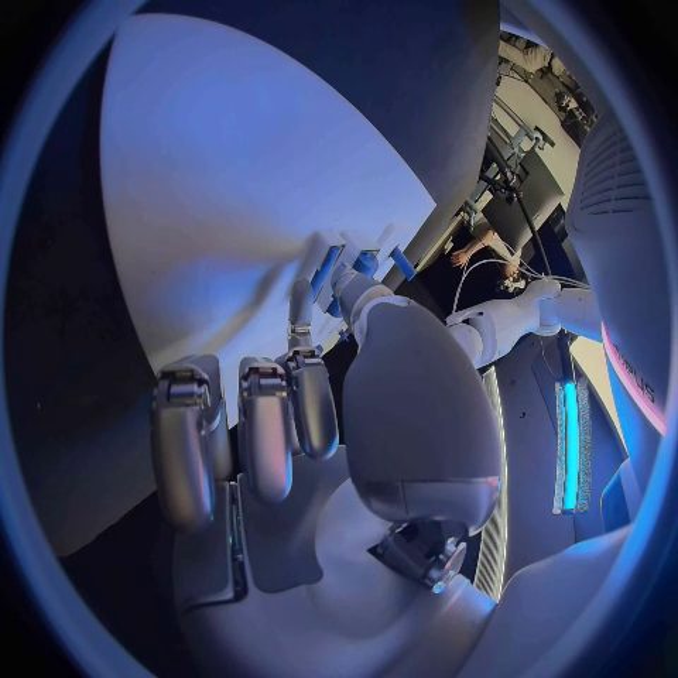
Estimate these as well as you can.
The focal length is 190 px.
Looking at this photo, what's the depth of pixel <294, 180> (millimetres)? Return JSON. -> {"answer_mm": 76}
Quick sanity check: pixel <240, 274> more than 40 mm out from the camera? Return JSON. -> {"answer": true}
Estimate the camera's range to pixel <341, 260>. Measure in millimetres. Return JSON. -> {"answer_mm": 138}
Pixel <399, 238> vs pixel <202, 314>: how much deeper into the scene is the first (millimetres)? Return JSON. -> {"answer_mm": 149}
What's the depth to pixel <322, 182> (millimetres)? Return JSON. -> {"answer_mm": 88}
What's the as-the-crow-flies distance from pixel <294, 180> to pixel <322, 182> (millimetres)? Return JSON. -> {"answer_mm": 19}
What's the range from the camera to pixel <348, 171> (millimetres)? Return JSON. -> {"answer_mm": 94}
